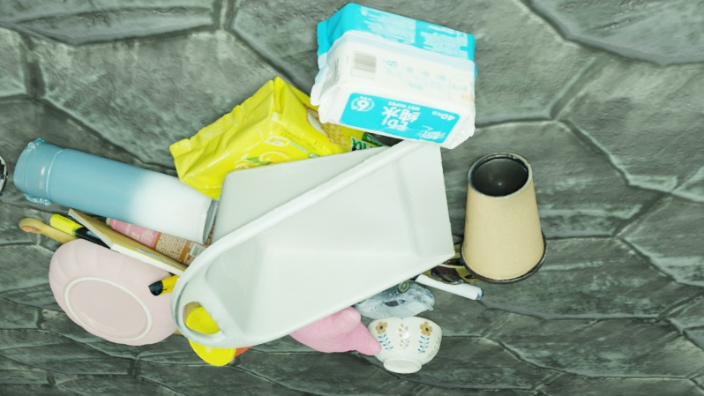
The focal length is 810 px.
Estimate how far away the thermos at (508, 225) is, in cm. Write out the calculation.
Opposite edges: (503, 153), (502, 283)
Physical size across the line of sight ≈ 13.6 cm
Size in pixels = √((503 - 502)² + (283 - 153)²) = 130 px
Depth = focal length · physical size / size in pixels = 810 · 13.6 / 130 = 84.7 cm
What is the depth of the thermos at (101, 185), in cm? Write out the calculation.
Opposite edges: (15, 164), (212, 219)
Physical size across the line of sight ≈ 22.3 cm
Size in pixels = √((212 - 15)² + (219 - 164)²) = 205 px
Depth = focal length · physical size / size in pixels = 810 · 22.3 / 205 = 88.1 cm
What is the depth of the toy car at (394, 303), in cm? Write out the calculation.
Opposite edges: (361, 316), (431, 291)
Physical size across the line of sight ≈ 10.2 cm
Size in pixels = √((431 - 361)² + (316 - 291)²) = 74 px
Depth = focal length · physical size / size in pixels = 810 · 10.2 / 74 = 111.6 cm
